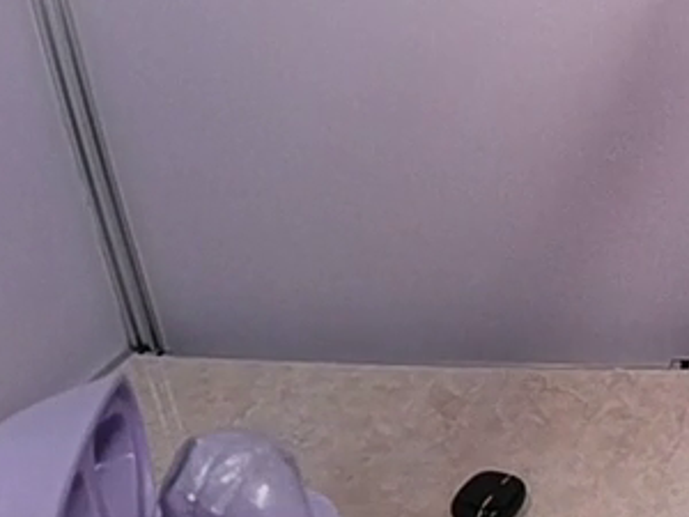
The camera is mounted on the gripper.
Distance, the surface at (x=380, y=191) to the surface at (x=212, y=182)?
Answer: 20.1 centimeters.
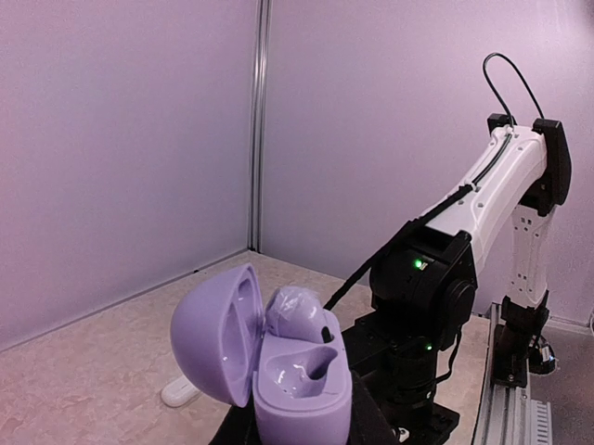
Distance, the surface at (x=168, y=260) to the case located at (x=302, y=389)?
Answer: 79.2 centimeters.
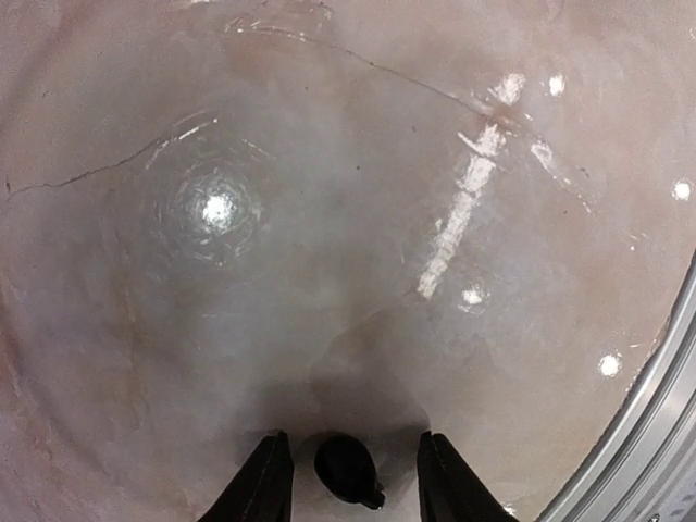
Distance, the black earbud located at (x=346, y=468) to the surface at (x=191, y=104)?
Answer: 9.7 centimeters.
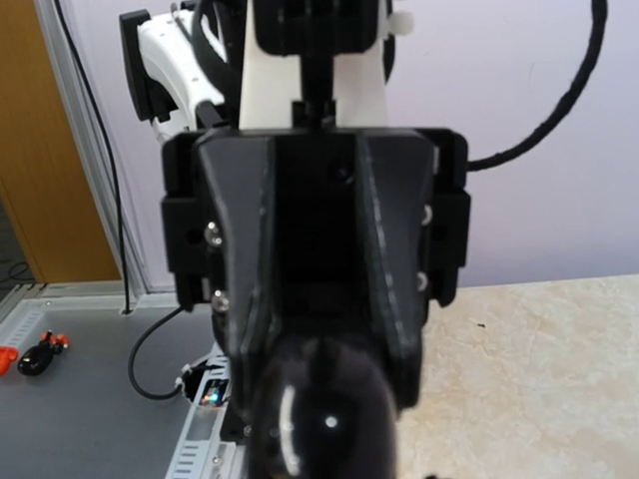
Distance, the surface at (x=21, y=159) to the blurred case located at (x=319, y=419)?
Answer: 159.1 centimeters.
